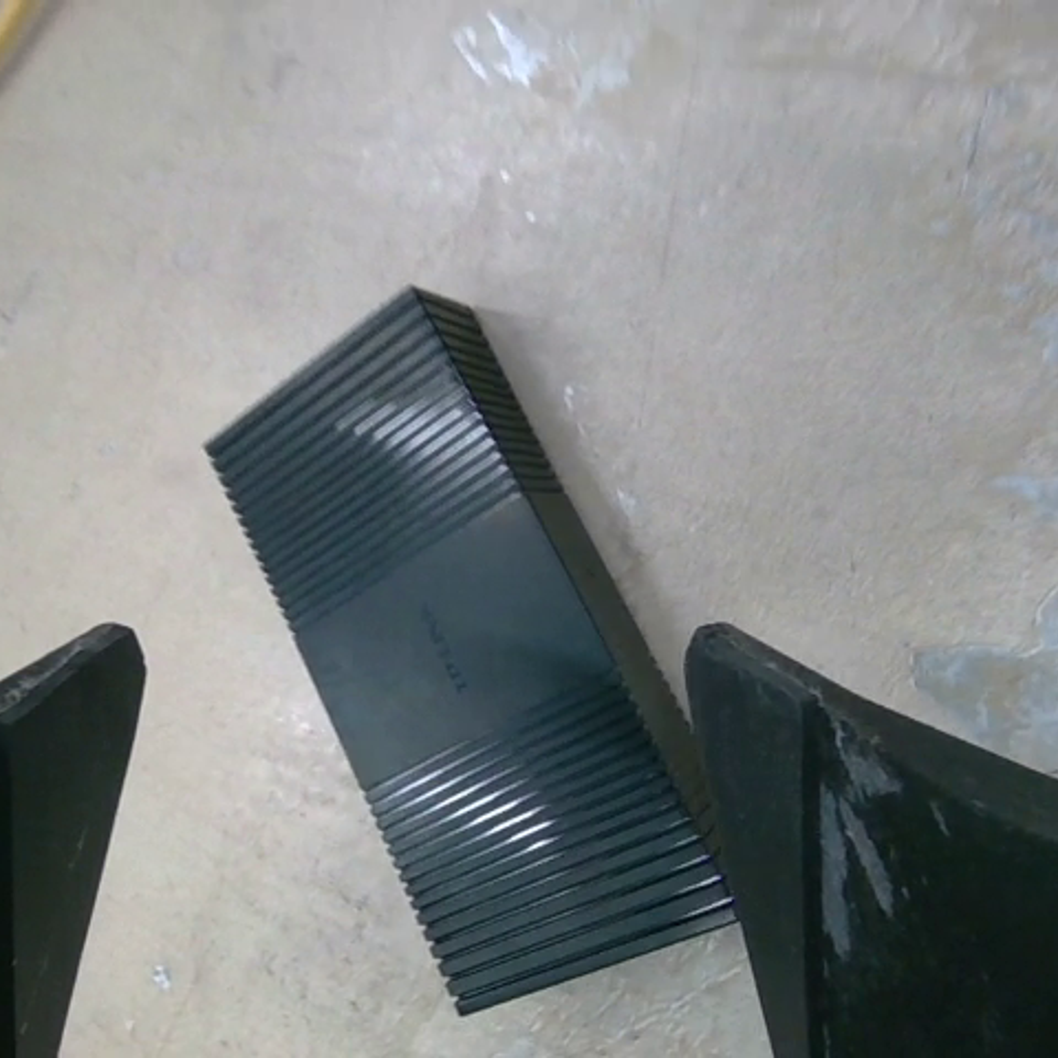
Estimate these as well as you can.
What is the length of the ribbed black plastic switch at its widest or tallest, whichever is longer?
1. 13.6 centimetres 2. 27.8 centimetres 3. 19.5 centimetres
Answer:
1
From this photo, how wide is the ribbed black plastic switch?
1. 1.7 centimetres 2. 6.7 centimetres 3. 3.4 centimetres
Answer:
2
